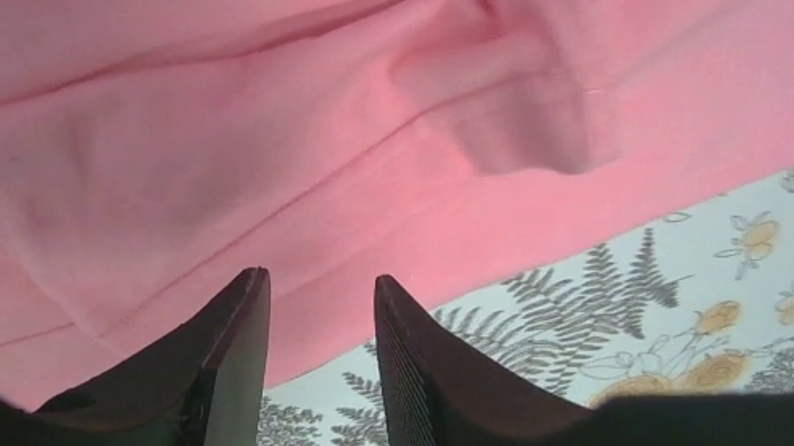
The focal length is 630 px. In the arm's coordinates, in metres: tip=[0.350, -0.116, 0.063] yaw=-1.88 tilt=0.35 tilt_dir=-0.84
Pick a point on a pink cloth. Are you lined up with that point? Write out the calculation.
Pink cloth: at (139, 58)
Where the gripper would land: (295, 205)
Offset right in the picture ≈ -0.037 m
Offset up in the picture ≈ 0.044 m
Picture right, in the arm's axes = (cos(yaw), sin(yaw)) = (cos(-1.88), sin(-1.88)) = (-0.304, -0.953)
Picture up, in the arm's axes = (-sin(yaw), cos(yaw)) = (0.953, -0.304)
Move = offset right × picture right + offset up × picture up = -0.037 × (-0.304, -0.953) + 0.044 × (0.953, -0.304) = (0.053, 0.022) m
Goal = tip + move = (0.350, -0.116) + (0.053, 0.022) = (0.403, -0.094) m
Length of the move = √(0.053² + 0.022²) = 0.057 m
Lined up (within 0.02 m)? 0.057 ≥ 0.02, so no
